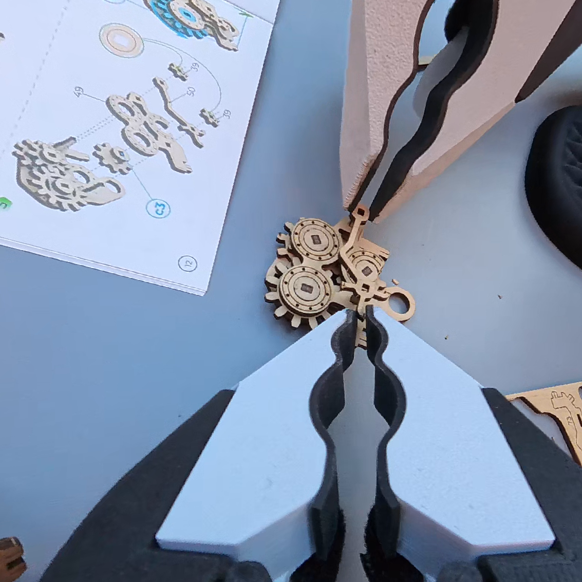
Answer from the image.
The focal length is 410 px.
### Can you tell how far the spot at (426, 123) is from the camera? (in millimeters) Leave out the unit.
153

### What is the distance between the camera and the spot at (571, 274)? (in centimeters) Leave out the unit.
21.8

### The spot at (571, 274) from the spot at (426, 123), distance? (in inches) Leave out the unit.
5.5

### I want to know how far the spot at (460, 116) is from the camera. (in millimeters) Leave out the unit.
145

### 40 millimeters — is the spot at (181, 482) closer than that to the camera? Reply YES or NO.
NO.

